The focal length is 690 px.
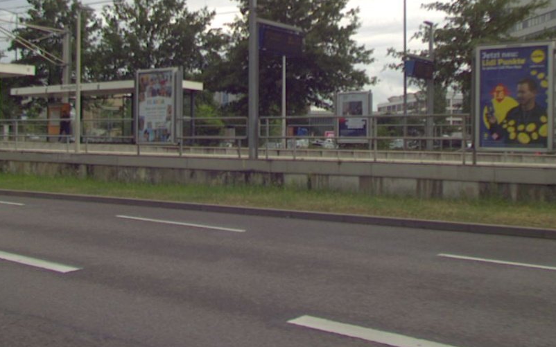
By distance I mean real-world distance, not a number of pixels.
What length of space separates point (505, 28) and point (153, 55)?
72.9 ft

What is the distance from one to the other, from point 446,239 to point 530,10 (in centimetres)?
2911

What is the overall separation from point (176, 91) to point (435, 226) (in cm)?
840

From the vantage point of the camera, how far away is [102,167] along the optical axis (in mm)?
17882

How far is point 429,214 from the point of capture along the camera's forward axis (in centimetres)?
1107

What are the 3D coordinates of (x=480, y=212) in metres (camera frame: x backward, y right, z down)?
(-11.04, 3.14, 0.58)

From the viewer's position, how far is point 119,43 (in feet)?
149

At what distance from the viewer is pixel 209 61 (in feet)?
167

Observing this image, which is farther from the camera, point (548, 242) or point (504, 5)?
point (504, 5)

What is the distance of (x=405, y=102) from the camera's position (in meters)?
38.7

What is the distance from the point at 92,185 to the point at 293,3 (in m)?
26.4

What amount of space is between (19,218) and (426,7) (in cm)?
2969

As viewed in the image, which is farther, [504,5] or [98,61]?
[98,61]

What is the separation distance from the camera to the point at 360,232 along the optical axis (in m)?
10.4

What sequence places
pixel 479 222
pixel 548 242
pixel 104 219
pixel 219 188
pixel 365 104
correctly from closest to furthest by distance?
pixel 548 242 → pixel 479 222 → pixel 104 219 → pixel 219 188 → pixel 365 104

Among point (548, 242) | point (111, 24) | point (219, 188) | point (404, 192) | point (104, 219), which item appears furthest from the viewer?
point (111, 24)

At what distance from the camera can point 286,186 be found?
14624 millimetres

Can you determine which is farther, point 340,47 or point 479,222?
point 340,47

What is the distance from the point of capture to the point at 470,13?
34.3 meters

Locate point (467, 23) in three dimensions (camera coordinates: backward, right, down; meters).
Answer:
(-36.46, 9.93, -7.72)

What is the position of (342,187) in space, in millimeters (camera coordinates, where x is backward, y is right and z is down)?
(-14020, 1276, 257)

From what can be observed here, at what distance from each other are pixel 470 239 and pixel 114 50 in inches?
1554

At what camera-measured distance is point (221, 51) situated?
49.2 meters
